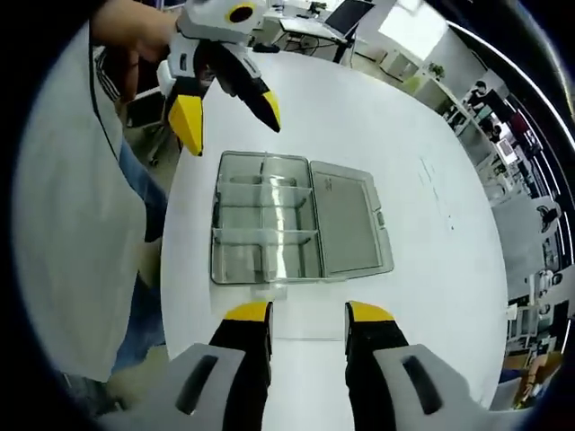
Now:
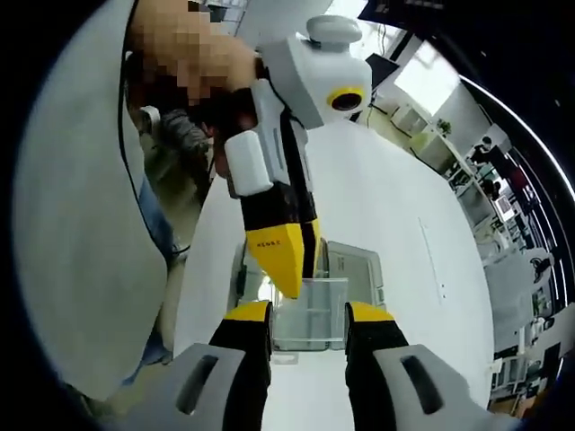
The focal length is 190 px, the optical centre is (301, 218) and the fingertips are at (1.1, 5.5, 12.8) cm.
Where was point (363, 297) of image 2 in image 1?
[359, 221]
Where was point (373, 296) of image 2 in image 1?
[371, 220]
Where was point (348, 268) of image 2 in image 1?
[337, 188]
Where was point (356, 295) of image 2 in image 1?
[350, 218]
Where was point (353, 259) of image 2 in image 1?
[343, 180]
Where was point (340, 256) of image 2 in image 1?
[328, 177]
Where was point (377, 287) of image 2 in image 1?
[375, 211]
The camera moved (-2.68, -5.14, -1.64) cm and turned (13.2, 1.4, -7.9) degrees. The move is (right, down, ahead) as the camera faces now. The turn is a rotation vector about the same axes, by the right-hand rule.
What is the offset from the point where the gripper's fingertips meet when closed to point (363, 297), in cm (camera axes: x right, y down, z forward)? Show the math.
Match in image 1: (359, 221)
Lens distortion: too large to triangulate
Estimated depth: about 29.1 cm
Right of the camera: about 10.6 cm
Down from the camera: about 13.4 cm
From the fingertips = (right, down, depth) - fingertips = (10.6, 13.4, 29.1) - (1.1, 5.5, 12.8) = (9.5, 7.9, 16.3) cm
Is that point where the fingertips would close? no
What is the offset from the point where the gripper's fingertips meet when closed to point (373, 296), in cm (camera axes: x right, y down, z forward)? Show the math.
Match in image 1: (371, 220)
Lens distortion: too large to triangulate
Estimated depth: about 29.6 cm
Right of the camera: about 12.6 cm
Down from the camera: about 13.7 cm
From the fingertips = (right, down, depth) - fingertips = (12.6, 13.7, 29.6) - (1.1, 5.5, 12.8) = (11.5, 8.2, 16.8) cm
Is that point where the fingertips would close? no
